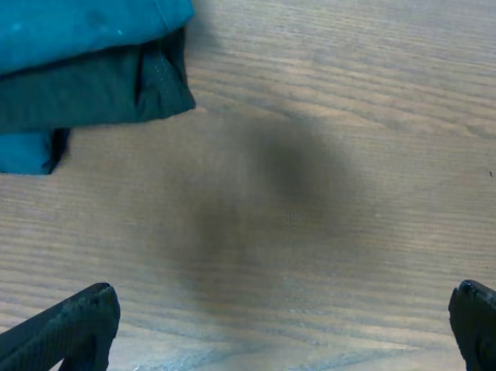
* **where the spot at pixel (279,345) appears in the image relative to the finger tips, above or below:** Below
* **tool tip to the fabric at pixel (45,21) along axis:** 15 cm
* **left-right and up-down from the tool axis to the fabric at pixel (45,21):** Left 14 cm / up 6 cm
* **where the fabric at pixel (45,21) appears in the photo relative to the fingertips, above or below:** Above
